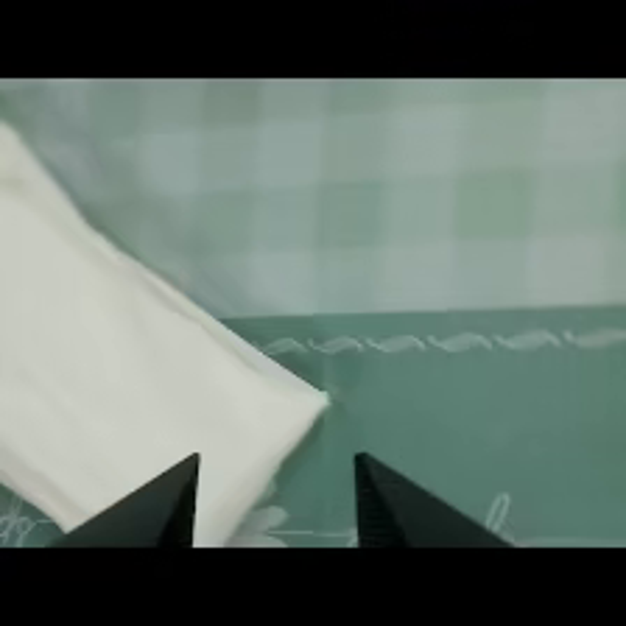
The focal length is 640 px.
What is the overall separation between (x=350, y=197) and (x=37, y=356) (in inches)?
9.11

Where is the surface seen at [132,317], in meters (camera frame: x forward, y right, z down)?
(0.414, -0.090, -0.020)

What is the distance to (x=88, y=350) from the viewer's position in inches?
16.62

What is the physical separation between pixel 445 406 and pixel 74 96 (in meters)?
0.31

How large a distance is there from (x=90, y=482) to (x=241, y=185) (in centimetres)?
21.4

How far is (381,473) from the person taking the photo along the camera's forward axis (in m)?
0.18

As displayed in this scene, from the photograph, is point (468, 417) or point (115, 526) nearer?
point (115, 526)

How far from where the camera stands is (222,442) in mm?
396

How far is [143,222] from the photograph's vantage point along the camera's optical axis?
0.41 m

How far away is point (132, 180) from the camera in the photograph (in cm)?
41.8

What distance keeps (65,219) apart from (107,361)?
3.97 inches

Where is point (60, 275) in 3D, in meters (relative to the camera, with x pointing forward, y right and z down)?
(0.428, -0.141, -0.048)

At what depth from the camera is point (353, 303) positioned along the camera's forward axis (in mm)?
377

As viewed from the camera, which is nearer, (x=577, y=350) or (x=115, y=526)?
(x=115, y=526)

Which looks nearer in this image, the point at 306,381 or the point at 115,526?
the point at 115,526

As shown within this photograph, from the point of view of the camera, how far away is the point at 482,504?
0.36m

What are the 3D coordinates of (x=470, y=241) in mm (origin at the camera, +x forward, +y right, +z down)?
(355, 110, -59)

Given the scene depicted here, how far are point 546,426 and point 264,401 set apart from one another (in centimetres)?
16.0

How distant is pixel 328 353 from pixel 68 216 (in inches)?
7.82

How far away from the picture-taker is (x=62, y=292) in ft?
1.40

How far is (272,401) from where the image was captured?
0.39 metres
